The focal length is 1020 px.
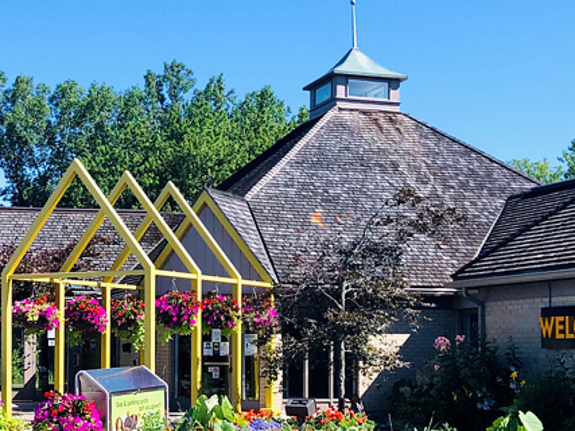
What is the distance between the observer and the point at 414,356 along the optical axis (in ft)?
73.2

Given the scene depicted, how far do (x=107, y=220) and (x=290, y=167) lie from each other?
592 cm

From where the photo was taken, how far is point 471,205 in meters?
26.0

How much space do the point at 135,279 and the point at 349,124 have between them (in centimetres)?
820

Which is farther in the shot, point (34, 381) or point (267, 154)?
point (267, 154)

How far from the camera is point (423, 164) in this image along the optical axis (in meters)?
27.8

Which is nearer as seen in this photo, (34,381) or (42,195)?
(34,381)

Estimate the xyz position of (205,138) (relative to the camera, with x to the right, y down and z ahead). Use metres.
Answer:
(-3.75, -3.53, 46.59)

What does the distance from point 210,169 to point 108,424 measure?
103 ft

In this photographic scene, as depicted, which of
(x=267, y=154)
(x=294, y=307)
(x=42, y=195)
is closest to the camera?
(x=294, y=307)

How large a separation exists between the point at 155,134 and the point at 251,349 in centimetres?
3430

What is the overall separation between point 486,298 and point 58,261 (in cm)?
882

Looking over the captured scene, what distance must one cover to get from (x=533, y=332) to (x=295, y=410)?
181 inches

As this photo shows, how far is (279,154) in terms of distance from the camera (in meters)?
29.0

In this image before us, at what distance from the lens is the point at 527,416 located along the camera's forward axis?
15.2 m

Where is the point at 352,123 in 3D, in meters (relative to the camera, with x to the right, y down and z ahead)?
(1.84, -2.64, 29.56)

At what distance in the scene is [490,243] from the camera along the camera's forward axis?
950 inches

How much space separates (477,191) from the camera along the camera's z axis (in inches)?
1057

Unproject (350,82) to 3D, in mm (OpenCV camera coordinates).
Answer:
(1962, -4136, 32188)

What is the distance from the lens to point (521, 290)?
64.3 ft

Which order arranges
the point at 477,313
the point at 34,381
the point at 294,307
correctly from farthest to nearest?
the point at 34,381, the point at 477,313, the point at 294,307

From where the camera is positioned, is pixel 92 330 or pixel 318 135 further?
pixel 318 135

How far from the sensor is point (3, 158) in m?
55.2
